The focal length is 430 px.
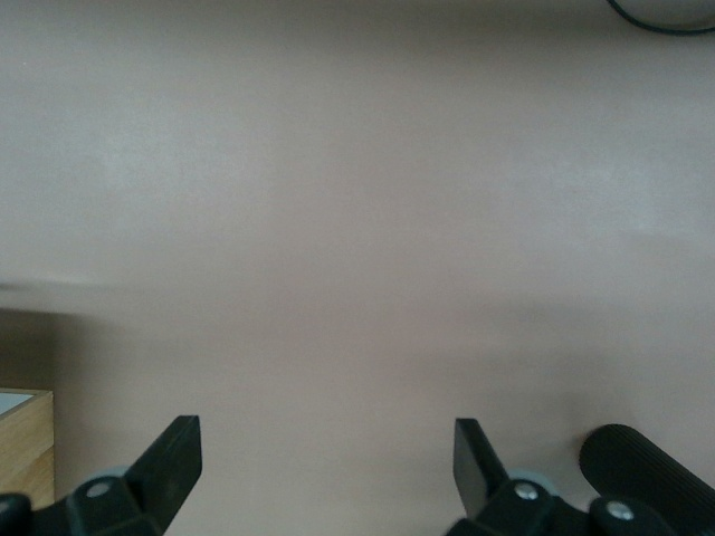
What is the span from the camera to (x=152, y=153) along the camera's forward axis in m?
0.525

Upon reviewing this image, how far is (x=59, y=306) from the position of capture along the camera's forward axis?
0.545 meters

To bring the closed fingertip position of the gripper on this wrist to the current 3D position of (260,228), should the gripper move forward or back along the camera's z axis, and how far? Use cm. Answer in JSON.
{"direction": "forward", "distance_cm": 37.7}

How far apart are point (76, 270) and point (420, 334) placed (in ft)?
1.459

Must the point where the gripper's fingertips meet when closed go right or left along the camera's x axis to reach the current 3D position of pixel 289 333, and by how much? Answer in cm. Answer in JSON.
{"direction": "left", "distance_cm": 8.0}

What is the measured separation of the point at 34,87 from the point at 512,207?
0.599 m

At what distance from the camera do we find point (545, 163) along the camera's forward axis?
0.541m

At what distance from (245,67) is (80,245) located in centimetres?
30.0

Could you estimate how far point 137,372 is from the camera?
22.01 inches

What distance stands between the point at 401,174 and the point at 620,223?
29.1cm

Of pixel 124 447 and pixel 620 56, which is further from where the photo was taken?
pixel 124 447

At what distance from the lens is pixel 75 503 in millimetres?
100

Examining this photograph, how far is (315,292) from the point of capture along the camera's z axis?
55.3 centimetres

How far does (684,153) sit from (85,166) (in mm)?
749

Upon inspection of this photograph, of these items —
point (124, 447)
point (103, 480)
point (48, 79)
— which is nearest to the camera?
point (103, 480)

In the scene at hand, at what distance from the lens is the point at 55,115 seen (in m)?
0.516

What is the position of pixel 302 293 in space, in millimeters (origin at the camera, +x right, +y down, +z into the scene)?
(-74, 30, 552)

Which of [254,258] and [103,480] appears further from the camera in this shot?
[254,258]

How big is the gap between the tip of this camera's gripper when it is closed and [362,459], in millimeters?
463

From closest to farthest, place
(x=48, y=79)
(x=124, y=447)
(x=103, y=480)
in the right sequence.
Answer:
(x=103, y=480), (x=48, y=79), (x=124, y=447)

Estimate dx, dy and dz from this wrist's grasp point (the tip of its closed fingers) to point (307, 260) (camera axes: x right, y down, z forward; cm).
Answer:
(-5.6, -7.1, 38.4)

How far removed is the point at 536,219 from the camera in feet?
1.803

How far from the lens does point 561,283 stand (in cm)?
56.1

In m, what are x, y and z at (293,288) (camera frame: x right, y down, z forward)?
(-0.085, 0.024, 0.551)

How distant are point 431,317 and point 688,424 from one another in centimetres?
39.3

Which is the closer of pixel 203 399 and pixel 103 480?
pixel 103 480

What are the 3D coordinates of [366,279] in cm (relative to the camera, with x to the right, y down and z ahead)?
(0.8, 1.3, 55.3)
